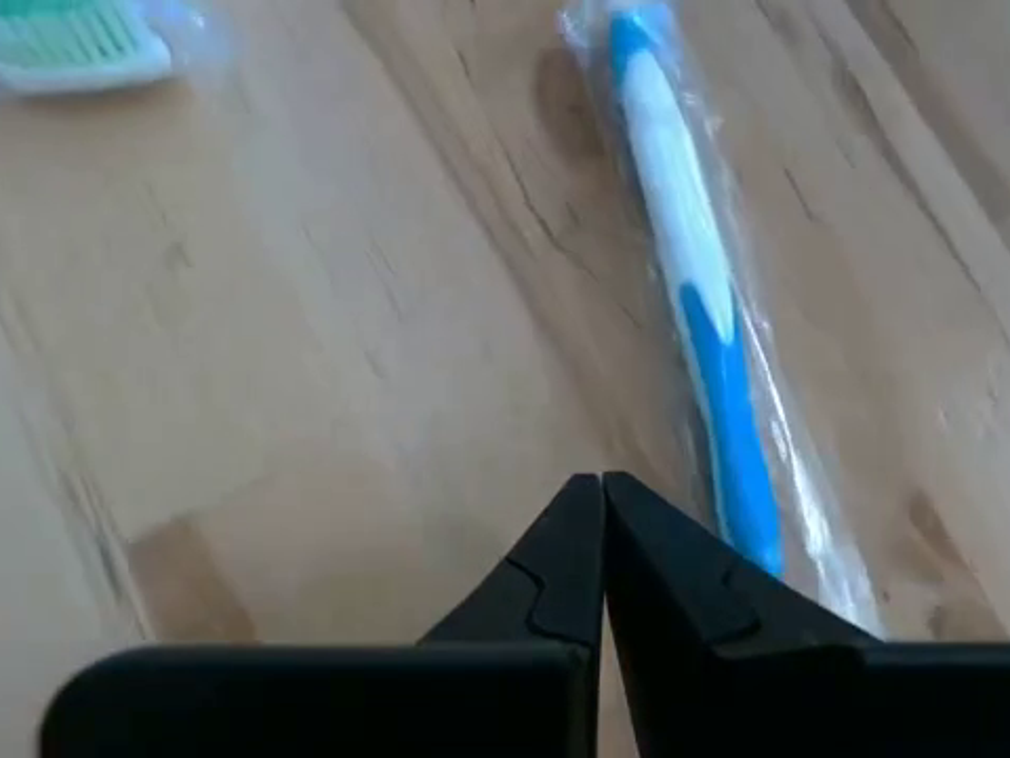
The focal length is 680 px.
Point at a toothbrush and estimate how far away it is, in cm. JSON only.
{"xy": [684, 220], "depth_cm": 12.3}
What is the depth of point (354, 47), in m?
0.14
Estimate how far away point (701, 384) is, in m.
0.12
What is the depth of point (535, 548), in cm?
7.7
